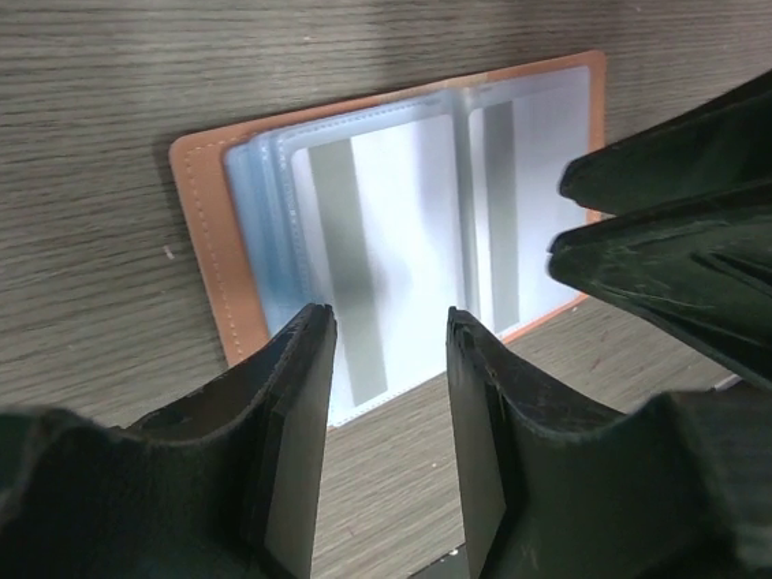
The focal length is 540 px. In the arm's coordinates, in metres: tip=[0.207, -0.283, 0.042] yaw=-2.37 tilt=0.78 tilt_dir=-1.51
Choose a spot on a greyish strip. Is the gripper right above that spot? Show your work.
Greyish strip: pixel (334, 170)
Going straight down, the gripper lands at: (354, 297)
Gap right in the image ≈ -0.005 m
Gap up in the image ≈ 0.039 m
Image right, in the arm's axes = (cos(yaw), sin(yaw)) = (cos(-2.37), sin(-2.37)) = (-0.717, -0.697)
Image up, in the arm's axes = (-sin(yaw), cos(yaw)) = (0.697, -0.717)
Move = gap right × image right + gap up × image up = -0.005 × (-0.717, -0.697) + 0.039 × (0.697, -0.717) = (0.031, -0.024) m
Goal = tip + move = (0.207, -0.283) + (0.031, -0.024) = (0.238, -0.307) m
Distance to move = √(0.031² + (-0.024)²) = 0.039 m
Lined up (within 0.02 m)? 0.039 ≥ 0.02, so no
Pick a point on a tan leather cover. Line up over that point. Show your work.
Tan leather cover: pixel (197, 154)
Going straight down, the gripper lands at: (354, 297)
Gap right in the image ≈ -0.041 m
Gap up in the image ≈ 0.045 m
Image right, in the arm's axes = (cos(yaw), sin(yaw)) = (cos(-2.37), sin(-2.37)) = (-0.717, -0.697)
Image up, in the arm's axes = (-sin(yaw), cos(yaw)) = (0.697, -0.717)
Move = gap right × image right + gap up × image up = -0.041 × (-0.717, -0.697) + 0.045 × (0.697, -0.717) = (0.061, -0.004) m
Goal = tip + move = (0.207, -0.283) + (0.061, -0.004) = (0.268, -0.287) m
Distance to move = √(0.061² + (-0.004)²) = 0.061 m
Lined up before the move (within 0.02 m)? 0.061 ≥ 0.02, so no
